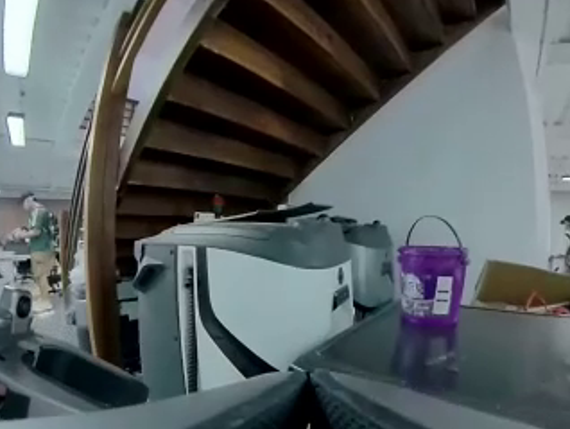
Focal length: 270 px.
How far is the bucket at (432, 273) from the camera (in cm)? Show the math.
Actual size: about 14.3 cm
Edges: (400, 271), (465, 271)
Size in the image = 465 - 400 = 65 px
Distance from the camera = focal length * actual size / size in the image = 270 * 14.3 / 65 = 59.4 cm
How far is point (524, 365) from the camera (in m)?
0.343
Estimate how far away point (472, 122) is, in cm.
141.4
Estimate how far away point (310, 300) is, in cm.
67.1
